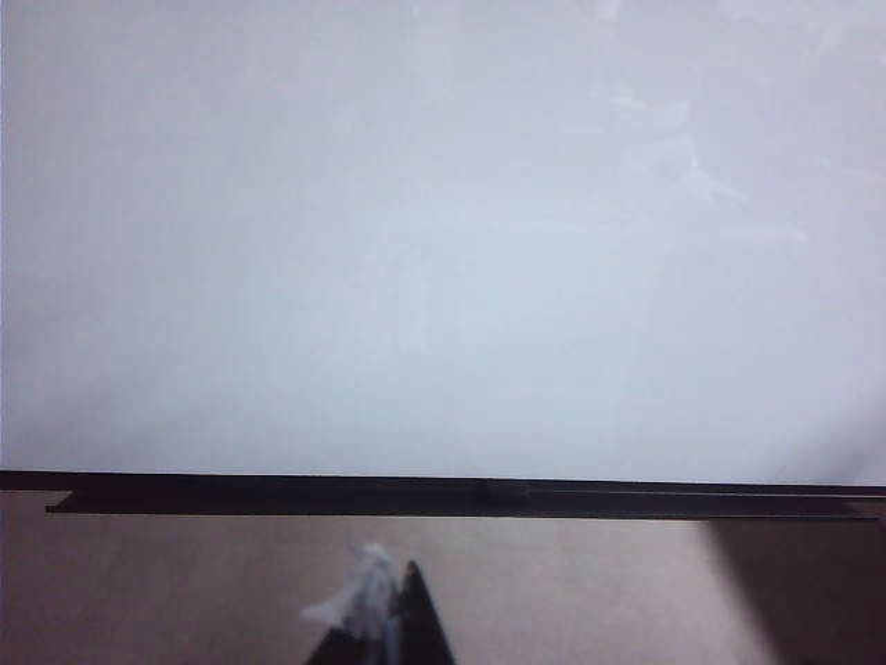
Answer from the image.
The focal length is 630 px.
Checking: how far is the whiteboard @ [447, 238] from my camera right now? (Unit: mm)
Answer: Somewhere near 402 millimetres.
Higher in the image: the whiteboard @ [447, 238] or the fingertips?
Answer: The whiteboard @ [447, 238] is higher in the image.
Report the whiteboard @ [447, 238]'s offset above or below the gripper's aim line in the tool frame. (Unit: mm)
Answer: Move the gripper 62 millimetres down.
